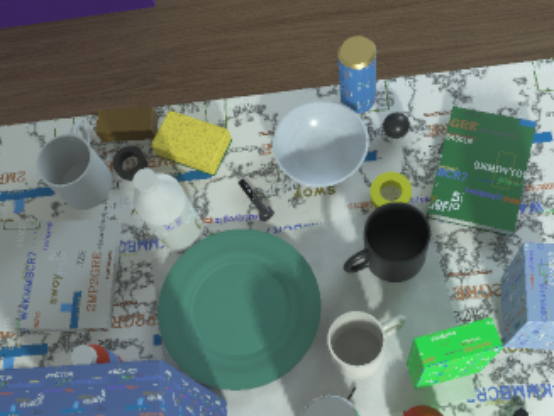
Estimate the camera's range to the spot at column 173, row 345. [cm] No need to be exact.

100

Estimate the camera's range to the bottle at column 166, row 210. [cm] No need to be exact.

93

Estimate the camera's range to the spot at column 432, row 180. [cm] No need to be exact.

106

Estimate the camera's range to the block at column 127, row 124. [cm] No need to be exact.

112

